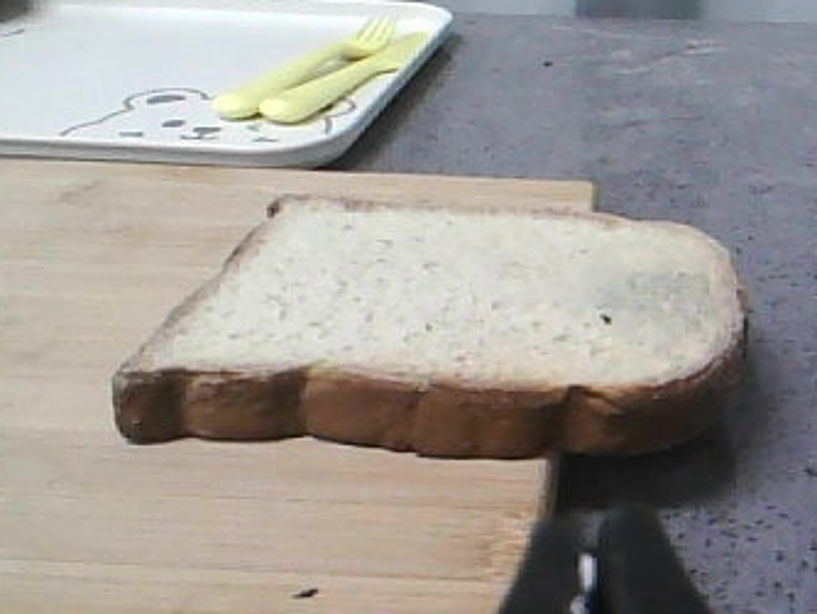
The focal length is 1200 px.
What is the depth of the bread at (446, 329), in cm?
28.7
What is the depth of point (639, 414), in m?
0.27
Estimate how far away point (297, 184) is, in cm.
42.1
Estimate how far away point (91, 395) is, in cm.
29.1
